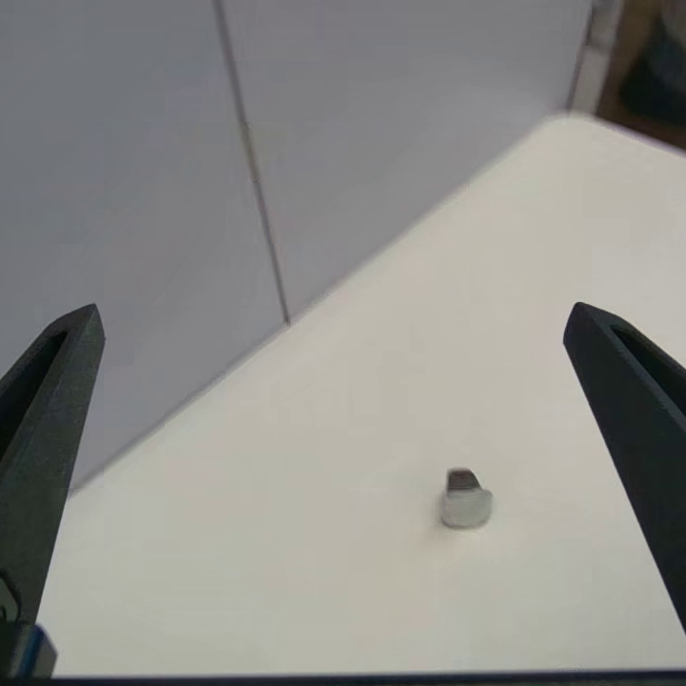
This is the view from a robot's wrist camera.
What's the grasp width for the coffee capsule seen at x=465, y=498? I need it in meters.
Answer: Maybe 0.032 m.
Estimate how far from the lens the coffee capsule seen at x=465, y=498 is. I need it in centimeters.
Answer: Roughly 38.2 cm from the viewpoint.
